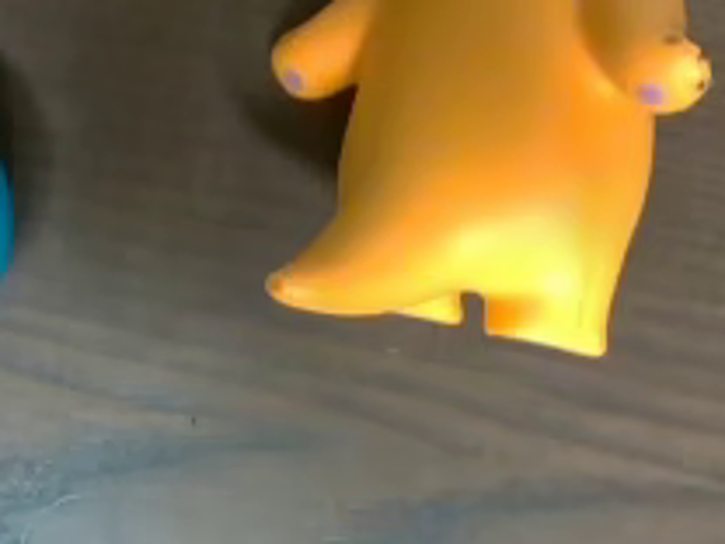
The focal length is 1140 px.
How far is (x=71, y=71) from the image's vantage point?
26.6 centimetres

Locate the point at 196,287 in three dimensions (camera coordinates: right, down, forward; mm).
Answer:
(-40, 4, 268)

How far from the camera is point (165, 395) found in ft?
0.87

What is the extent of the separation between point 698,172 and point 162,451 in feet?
0.48

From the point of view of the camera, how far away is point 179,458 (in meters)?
0.27

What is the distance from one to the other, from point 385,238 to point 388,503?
0.273 ft

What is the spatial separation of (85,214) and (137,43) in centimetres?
4.2

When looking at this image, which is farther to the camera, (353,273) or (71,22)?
(71,22)

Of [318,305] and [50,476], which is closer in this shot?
[318,305]

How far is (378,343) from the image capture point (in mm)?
275

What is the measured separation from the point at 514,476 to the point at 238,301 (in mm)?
80

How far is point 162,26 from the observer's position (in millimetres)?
269

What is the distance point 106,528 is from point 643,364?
0.449 ft

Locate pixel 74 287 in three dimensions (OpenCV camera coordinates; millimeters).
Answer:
(-68, 4, 264)

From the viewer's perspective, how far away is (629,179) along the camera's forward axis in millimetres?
224

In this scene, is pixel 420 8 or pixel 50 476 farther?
pixel 50 476

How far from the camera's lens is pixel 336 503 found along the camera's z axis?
0.27 meters

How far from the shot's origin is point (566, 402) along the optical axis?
0.924 feet

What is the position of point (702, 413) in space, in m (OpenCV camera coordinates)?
(0.083, 0.036, 0.287)

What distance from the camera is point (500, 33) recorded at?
0.22 m
